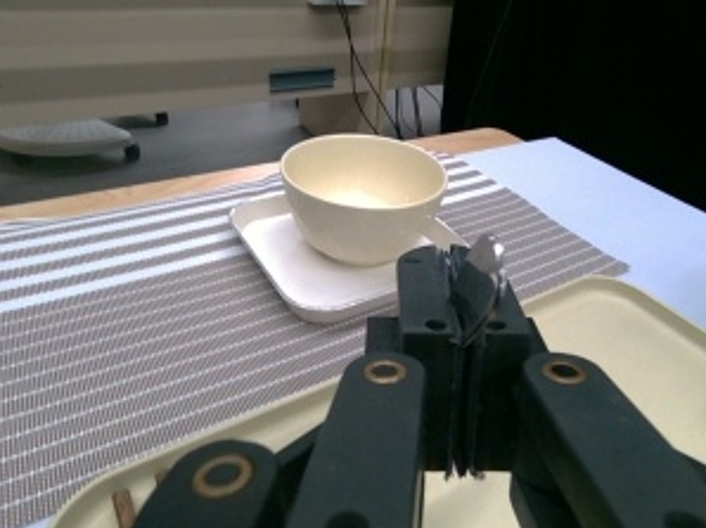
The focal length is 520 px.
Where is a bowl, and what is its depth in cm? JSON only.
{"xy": [363, 183], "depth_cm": 42.4}
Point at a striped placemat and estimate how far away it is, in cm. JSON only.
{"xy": [131, 337], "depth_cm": 30.5}
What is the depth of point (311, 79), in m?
1.53
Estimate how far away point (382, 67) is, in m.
1.63
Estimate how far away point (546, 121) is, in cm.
152.9
